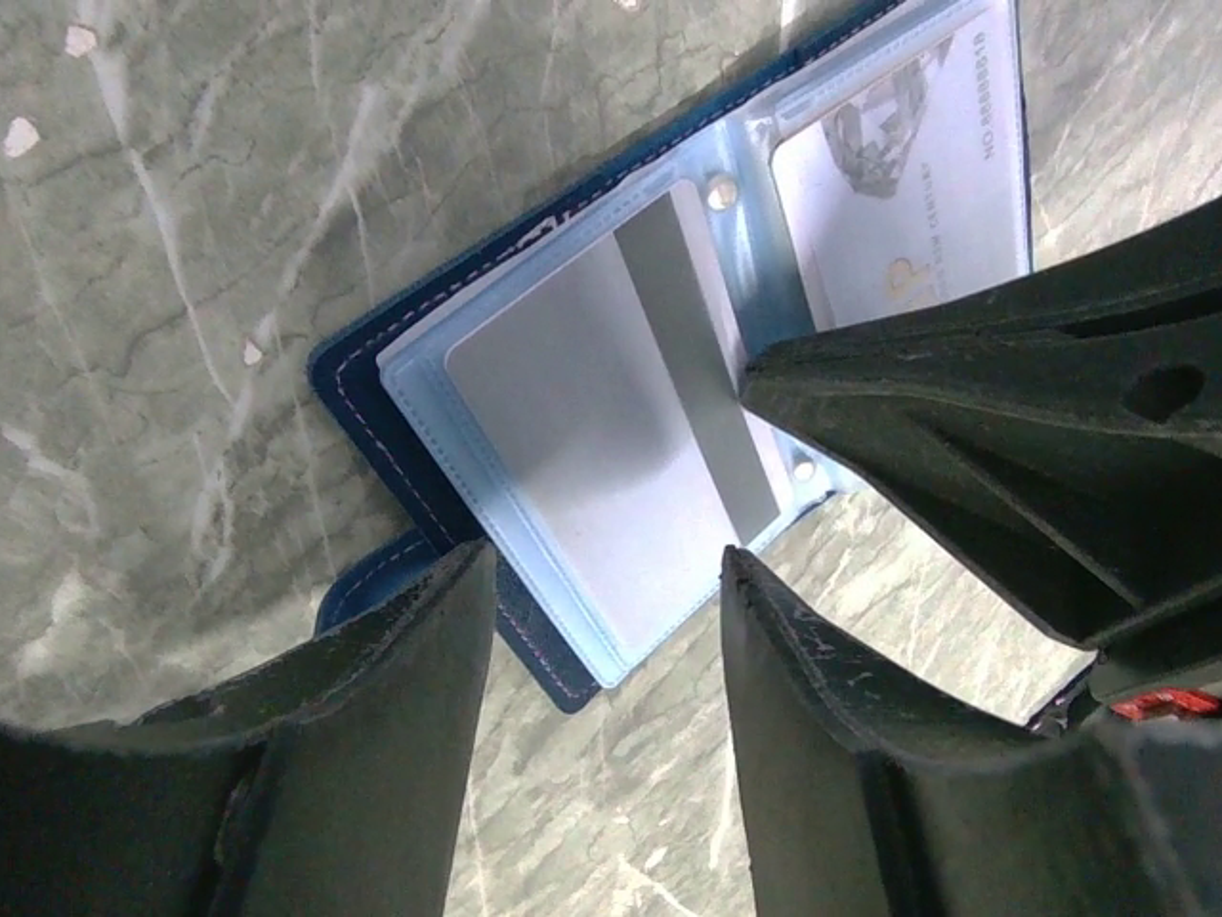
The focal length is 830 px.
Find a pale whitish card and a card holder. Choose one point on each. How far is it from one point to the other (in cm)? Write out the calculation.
Pale whitish card: at (902, 170), depth ~ 15.7 cm
Card holder: at (818, 209), depth ~ 15.4 cm
Offset in the image plane ~ 1.9 cm
Depth offset = 15.7 - 15.4 = 0.3 cm
Straight-line distance = sqrt(offset in the image plane**2 + depth offset**2) = sqrt(1.9**2 + 0.3**2) = 1.9 cm
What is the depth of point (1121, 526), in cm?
13.4
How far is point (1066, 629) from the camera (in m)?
0.15
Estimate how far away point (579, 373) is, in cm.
14.6
